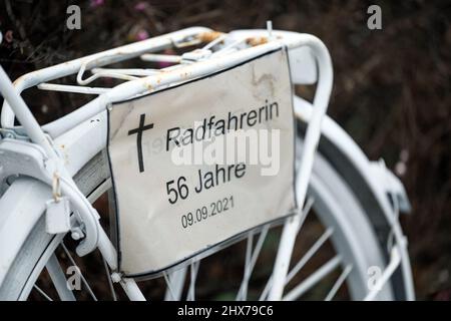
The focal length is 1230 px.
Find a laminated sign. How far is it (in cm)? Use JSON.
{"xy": [202, 163], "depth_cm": 157.8}
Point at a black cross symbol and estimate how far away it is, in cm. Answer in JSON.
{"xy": [140, 138], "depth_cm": 149.6}
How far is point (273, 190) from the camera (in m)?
1.693
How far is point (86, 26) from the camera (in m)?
1.881
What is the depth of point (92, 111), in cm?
147.1
